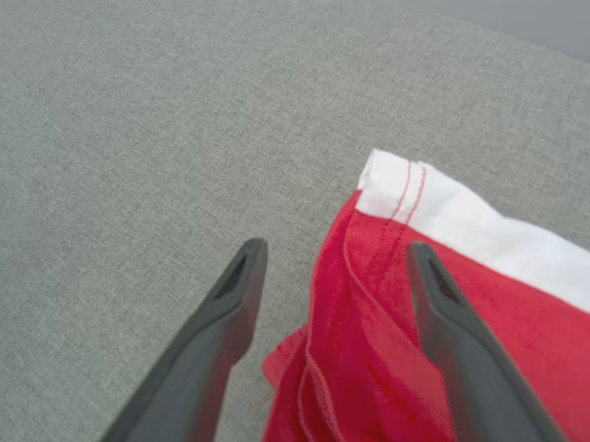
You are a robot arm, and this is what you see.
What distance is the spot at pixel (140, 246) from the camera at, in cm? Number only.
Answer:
19.7
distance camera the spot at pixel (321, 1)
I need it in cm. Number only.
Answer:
27.3
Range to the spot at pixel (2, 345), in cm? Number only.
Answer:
19.4
